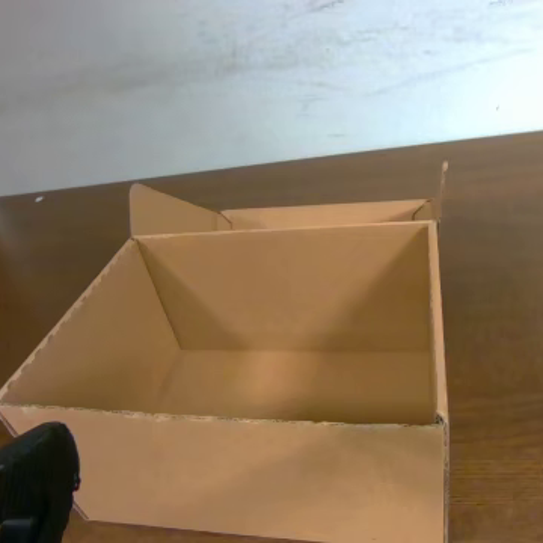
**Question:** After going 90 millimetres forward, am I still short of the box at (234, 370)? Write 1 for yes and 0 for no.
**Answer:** 1

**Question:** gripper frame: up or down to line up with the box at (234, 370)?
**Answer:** down

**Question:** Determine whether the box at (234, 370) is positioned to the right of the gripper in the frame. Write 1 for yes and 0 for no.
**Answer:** 0

